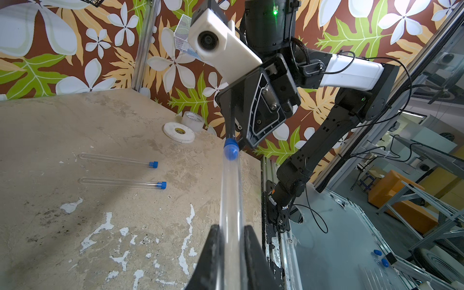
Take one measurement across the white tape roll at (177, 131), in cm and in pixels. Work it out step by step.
Physical size: about 12.0 cm
Edges: (163, 126), (194, 138)
Size in the image = sqrt((194 - 163)^2 + (138 - 126)^2) = 33 px
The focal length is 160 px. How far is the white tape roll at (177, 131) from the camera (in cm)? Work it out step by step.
Depth = focal length * physical size / size in the image = 160 * 12.0 / 33 = 58.2 cm
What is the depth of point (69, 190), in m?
0.30
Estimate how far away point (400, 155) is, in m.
0.73
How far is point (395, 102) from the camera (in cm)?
64.0
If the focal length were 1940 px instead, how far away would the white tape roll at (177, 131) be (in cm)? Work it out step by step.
Depth = focal length * physical size / size in the image = 1940 * 12.0 / 33 = 705.5 cm
